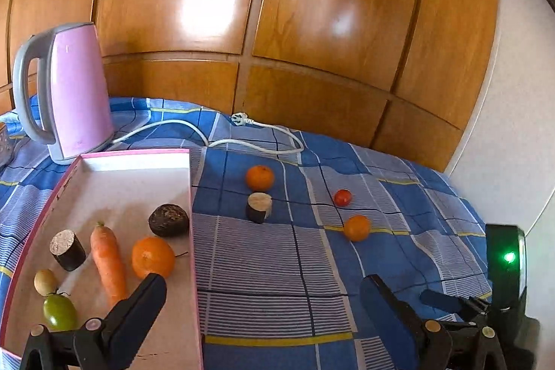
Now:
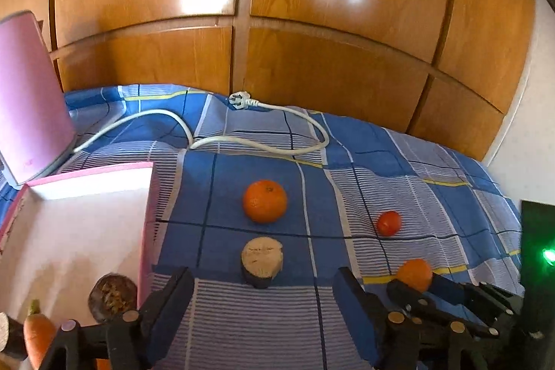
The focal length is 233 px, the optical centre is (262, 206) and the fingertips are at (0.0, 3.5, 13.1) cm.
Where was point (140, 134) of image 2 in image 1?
[169, 135]
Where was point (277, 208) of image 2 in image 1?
[268, 180]
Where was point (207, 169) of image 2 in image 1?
[221, 160]
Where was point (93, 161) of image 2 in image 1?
[136, 148]
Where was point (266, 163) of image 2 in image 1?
[259, 159]
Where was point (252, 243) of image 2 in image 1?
[253, 194]
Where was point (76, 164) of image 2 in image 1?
[121, 149]
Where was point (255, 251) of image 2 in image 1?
[255, 198]
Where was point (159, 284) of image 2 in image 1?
[194, 217]
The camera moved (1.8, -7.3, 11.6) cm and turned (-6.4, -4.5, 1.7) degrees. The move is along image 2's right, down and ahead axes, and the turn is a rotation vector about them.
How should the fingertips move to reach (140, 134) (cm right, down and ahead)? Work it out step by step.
Match in image 1: (169, 135)
Lens distortion: too large to triangulate
Depth: about 26.8 cm
Right of the camera: about -16.3 cm
Down from the camera: about -9.6 cm
Offset = (right, down, depth) - fingertips = (-16.3, -9.6, 26.8) - (0.0, 3.5, 13.1) = (-16.3, -13.1, 13.7) cm
Would the fingertips close on that exact spot? no
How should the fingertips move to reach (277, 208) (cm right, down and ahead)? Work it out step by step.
Match in image 1: (268, 180)
Lens distortion: small
Corrected for the turn = (268, 180) rotated by (6.4, 4.5, -1.7) degrees = (286, 153)
Disparity in y = 153 - 208 = -55 px
Pixels from centre = 153 - 206 = -53 px
Depth = (focal length * move down - pixels from centre * move ahead) / disparity = (233 * (-7.3) - (-53) * 11.6) / (-55) = (-1700.9 - (-614.8)) / (-55) = -1086.1 / (-55) = 19.7 cm
Right of the camera = (x - centre x) * depth / focal length = (277 - 262) * 19.7 / 233 = 1.3 cm
Down from the camera = (y - centre y) * depth / focal length = (208 - 206) * 19.7 / 233 = 0.2 cm
Offset = (right, down, depth) - fingertips = (1.3, 0.2, 19.7) - (0.0, 3.5, 13.1) = (1.3, -3.3, 6.6) cm
Would the fingertips close on that exact spot? no
